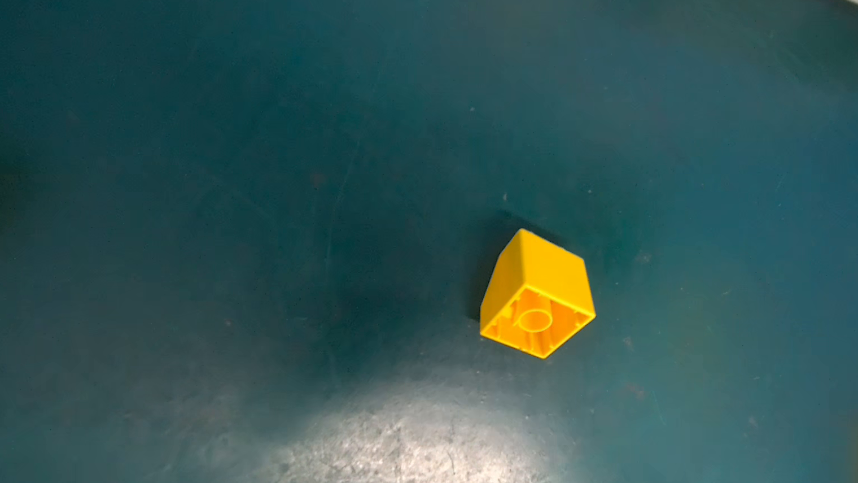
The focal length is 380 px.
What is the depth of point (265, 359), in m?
0.14
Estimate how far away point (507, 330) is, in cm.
15.2
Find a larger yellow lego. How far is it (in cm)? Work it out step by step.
Pixel: (537, 308)
Endpoints: (522, 350), (561, 248)
Size in the image = √((561 - 522)² + (350 - 248)²) = 109 px
Physical size ≈ 4.1 cm
Distance = focal length × physical size / size in the image = 380 × 4.1 / 109 = 14.3 cm
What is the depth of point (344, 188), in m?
0.14
